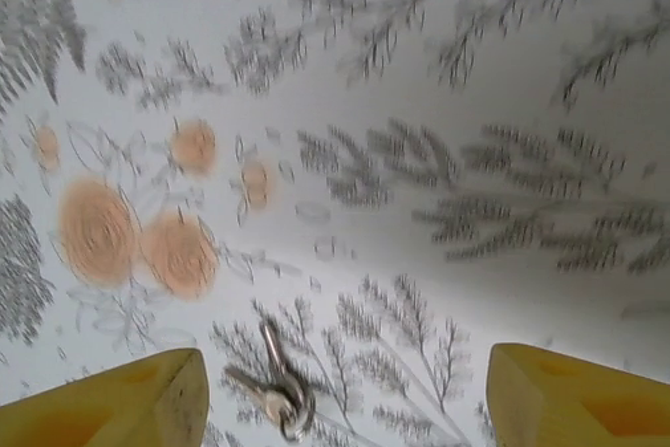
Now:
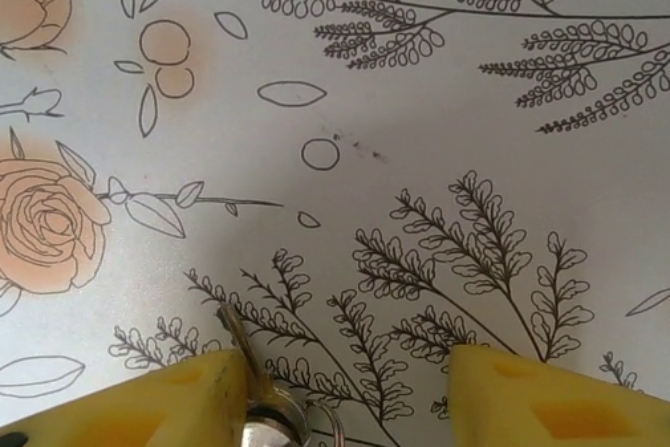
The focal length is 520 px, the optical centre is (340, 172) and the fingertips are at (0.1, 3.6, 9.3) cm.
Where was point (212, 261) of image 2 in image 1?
[265, 297]
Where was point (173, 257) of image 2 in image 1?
[246, 290]
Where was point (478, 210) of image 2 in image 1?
[406, 294]
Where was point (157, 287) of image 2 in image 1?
[236, 305]
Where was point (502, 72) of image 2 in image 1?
[424, 219]
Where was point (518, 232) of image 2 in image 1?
[429, 312]
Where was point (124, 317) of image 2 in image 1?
[218, 318]
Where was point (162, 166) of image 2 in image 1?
[246, 240]
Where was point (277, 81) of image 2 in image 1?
[306, 205]
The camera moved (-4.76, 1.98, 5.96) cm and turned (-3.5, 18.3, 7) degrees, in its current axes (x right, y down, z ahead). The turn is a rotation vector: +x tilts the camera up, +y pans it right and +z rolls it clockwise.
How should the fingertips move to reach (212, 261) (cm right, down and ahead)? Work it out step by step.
Same point in image 1: (265, 297)
Lens distortion: small
Corrected for the turn = (265, 297) rotated by (3.5, -18.3, -7) degrees = (100, 294)
Disparity in x = 100 − 212 = -112 px
Pixels from centre = 100 − 340 = -240 px
Depth = (focal length × move right − pixels from centre × move ahead) ÷ disparity = (520 × (-4.76) − (-240) × 5.96) ÷ (-112) = (-2475.2 − (-1430.4)) ÷ (-112) = -1044.8 ÷ (-112) = 9.3 cm
Right of the camera = (x − centre x) × depth ÷ focal length = (212 − 340) × 9.3 ÷ 520 = -2.3 cm
Down from the camera = (y − centre y) × depth ÷ focal length = (261 − 172) × 9.3 ÷ 520 = 1.6 cm
Offset = (right, down, depth) − fingertips = (-2.3, 1.6, 9.3) − (0.1, 3.6, 9.3) = (-2.4, -2.0, 0.0) cm
Is that point where the fingertips would close? maybe
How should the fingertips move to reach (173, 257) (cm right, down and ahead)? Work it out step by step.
Same point in image 1: (246, 290)
Lens distortion: small
Corrected for the turn = (246, 290) rotated by (3.5, -18.3, -7) degrees = (76, 291)
Disparity in x = 76 − 173 = -97 px
Pixels from centre = 76 − 340 = -264 px
Depth = (focal length × move right − pixels from centre × move ahead) ÷ disparity = (520 × (-4.76) − (-264) × 5.96) ÷ (-97) = (-2475.2 − (-1573.44)) ÷ (-97) = -901.76 ÷ (-97) = 9.3 cm
Right of the camera = (x − centre x) × depth ÷ focal length = (173 − 340) × 9.3 ÷ 520 = -3.0 cm
Down from the camera = (y − centre y) × depth ÷ focal length = (257 − 172) × 9.3 ÷ 520 = 1.5 cm
Offset = (right, down, depth) − fingertips = (-3.0, 1.5, 9.3) − (0.1, 3.6, 9.3) = (-3.1, -2.1, 0.0) cm
Is that point where the fingertips would close? no
